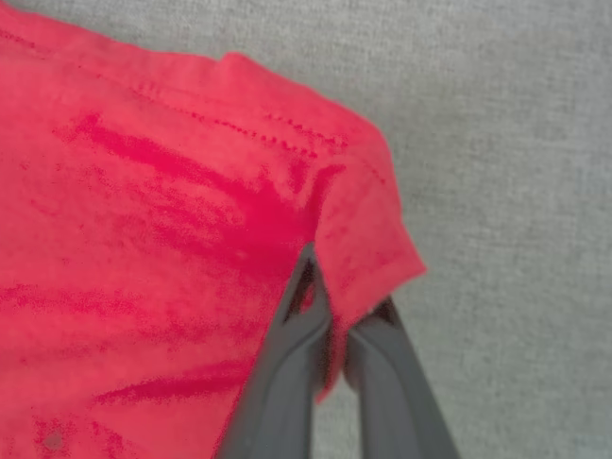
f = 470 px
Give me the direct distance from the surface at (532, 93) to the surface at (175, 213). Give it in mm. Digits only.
118
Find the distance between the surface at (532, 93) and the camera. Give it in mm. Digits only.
142
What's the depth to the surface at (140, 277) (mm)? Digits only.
142
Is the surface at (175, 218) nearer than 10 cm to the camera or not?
no
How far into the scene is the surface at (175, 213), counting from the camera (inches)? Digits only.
5.5
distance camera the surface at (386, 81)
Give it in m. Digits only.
0.143
